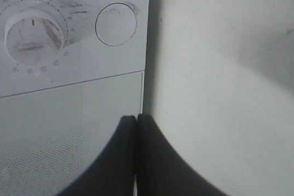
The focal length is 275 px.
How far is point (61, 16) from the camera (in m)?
0.20
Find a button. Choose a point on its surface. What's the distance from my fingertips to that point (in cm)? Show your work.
Where the fingertips would meet: pixel (135, 135), depth ≈ 12.0 cm
Button: pixel (116, 24), depth ≈ 22.1 cm
Forward = object depth - fingertip depth = 22.1 - 12.0 = 10.1 cm
Right of the fingertips ≈ -1.5 cm
Down from the fingertips ≈ -6.3 cm
Distance = √(forward² + right² + down²) = √(10.1² + (-1.5)² + (-6.3)²) = 12.0 cm
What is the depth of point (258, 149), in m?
0.16
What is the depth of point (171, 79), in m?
0.25
